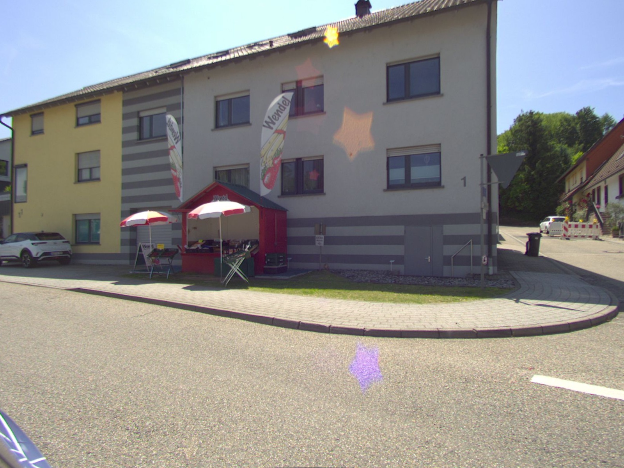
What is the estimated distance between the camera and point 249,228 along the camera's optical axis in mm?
14111

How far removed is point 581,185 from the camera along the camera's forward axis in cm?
3879

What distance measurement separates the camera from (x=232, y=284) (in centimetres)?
1068

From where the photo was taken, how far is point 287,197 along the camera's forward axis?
13968 millimetres

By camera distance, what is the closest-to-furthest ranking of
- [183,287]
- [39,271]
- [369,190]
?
[183,287] < [369,190] < [39,271]

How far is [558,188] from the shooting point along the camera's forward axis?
52946 millimetres

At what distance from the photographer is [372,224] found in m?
12.6

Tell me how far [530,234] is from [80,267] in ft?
63.4

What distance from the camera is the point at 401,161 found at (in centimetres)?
1516

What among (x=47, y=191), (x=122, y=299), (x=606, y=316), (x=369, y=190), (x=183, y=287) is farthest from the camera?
(x=47, y=191)

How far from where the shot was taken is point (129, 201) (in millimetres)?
17310

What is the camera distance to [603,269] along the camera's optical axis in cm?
1240

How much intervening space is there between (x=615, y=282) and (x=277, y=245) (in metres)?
9.42

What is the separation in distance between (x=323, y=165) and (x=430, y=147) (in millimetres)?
4923

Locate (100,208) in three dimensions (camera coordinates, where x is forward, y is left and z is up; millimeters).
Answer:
(18087, 9814, 1155)

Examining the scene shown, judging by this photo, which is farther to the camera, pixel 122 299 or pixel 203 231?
pixel 203 231

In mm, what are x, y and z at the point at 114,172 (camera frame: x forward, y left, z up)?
(17769, 9015, 2715)

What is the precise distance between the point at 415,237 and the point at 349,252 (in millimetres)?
2194

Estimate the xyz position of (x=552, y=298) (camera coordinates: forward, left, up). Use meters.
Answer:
(7.35, -4.55, -1.19)

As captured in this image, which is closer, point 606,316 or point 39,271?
point 606,316

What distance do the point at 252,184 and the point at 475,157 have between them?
7.75 meters

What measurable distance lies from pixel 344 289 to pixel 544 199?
53949 mm
